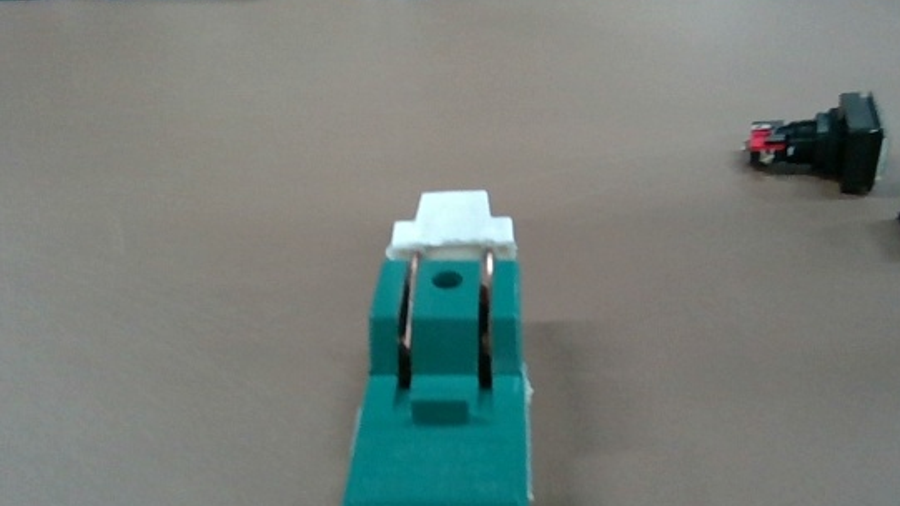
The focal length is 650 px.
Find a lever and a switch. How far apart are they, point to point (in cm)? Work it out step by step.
Lever: at (454, 227), depth ≈ 20.0 cm
Switch: at (435, 496), depth ≈ 14.8 cm
Gap in the image plane ≈ 7.1 cm
Depth gap = 20.0 − 14.8 = 5.2 cm
Distance = √(gap in the image plane² + depth gap²) = √(7.1² + 5.2²) = 8.8 cm
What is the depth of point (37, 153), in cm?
35.7
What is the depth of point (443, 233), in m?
0.198
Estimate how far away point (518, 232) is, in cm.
29.2
